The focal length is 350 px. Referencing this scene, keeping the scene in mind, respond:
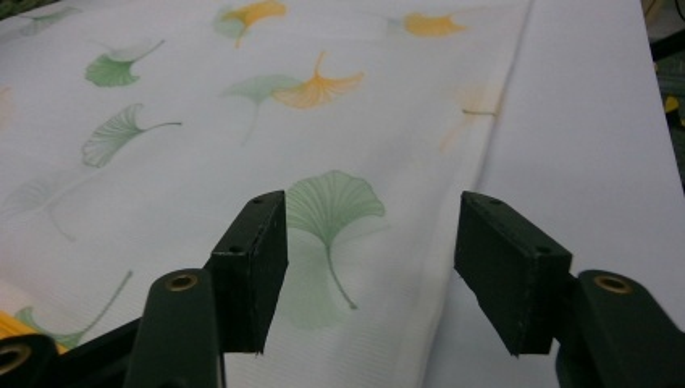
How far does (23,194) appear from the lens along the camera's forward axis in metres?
0.193

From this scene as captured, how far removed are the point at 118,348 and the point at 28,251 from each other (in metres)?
0.157

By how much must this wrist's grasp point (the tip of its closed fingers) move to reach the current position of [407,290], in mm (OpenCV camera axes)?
(17, 32, 27)

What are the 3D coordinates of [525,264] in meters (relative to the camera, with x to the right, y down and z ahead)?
(0.037, 0.014, 0.070)

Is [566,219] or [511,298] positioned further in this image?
[566,219]

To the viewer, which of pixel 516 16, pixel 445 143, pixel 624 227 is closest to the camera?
pixel 624 227

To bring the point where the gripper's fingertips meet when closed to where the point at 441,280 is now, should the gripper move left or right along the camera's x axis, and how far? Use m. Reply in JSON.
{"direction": "right", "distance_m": 0.032}

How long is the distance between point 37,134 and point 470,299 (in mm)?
272

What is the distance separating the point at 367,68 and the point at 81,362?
21.0 cm

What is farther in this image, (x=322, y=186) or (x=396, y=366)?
(x=322, y=186)

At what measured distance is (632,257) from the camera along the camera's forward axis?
143 millimetres

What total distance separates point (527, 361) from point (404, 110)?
0.135 metres

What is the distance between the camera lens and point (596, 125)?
185 mm

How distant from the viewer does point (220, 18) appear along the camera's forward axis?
28.8 cm

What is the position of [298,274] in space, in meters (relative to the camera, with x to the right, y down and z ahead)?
(-0.018, 0.034, 0.148)

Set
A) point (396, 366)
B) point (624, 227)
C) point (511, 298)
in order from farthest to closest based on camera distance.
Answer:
point (624, 227) → point (396, 366) → point (511, 298)

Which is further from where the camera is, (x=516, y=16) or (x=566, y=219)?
(x=516, y=16)

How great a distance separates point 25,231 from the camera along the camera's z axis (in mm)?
177

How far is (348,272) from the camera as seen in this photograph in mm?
147

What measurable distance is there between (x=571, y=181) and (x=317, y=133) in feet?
0.427

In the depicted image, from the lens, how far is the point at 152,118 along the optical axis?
221 mm

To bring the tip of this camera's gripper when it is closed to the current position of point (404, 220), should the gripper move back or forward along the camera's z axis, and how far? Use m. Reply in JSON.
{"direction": "forward", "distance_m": 0.049}

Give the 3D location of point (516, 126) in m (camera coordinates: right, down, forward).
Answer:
(0.095, -0.036, 0.190)

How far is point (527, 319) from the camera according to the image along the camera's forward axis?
7.1 centimetres

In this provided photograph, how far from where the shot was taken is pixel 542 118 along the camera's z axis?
0.192m

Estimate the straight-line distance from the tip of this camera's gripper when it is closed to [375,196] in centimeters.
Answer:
5.7

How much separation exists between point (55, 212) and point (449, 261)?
0.200 metres
